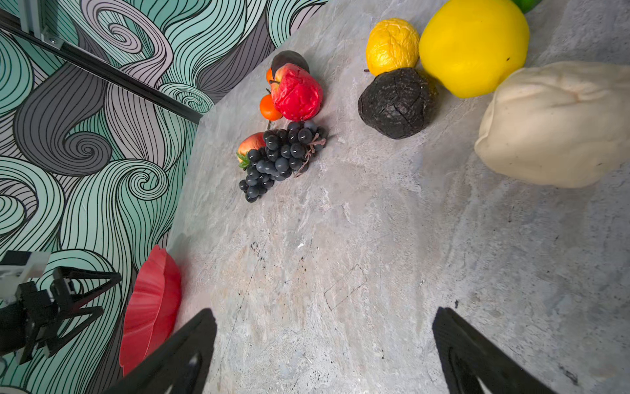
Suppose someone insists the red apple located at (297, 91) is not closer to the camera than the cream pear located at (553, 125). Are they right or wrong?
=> right
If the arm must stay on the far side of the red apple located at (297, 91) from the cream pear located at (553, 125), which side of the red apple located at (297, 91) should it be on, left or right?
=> left
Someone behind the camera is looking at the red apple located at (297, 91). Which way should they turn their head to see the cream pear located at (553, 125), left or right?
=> right
